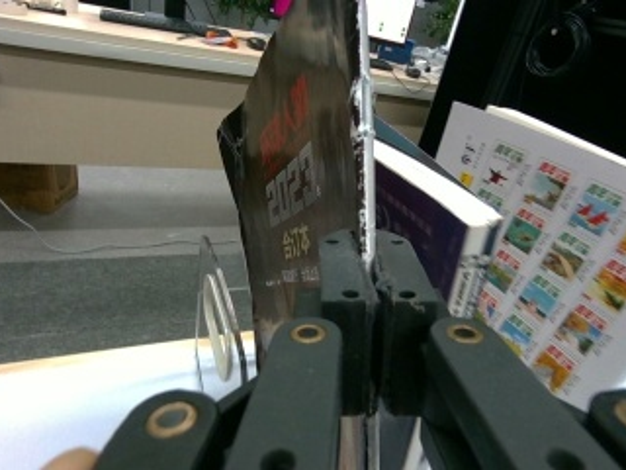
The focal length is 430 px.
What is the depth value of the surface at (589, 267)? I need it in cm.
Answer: 26.8 cm
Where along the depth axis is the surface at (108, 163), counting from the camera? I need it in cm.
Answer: 142.3 cm
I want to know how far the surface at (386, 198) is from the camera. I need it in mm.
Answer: 176 mm
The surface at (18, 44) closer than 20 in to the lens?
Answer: no
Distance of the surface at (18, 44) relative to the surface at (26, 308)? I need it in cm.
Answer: 73.5 cm
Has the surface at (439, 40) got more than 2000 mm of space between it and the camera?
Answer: yes
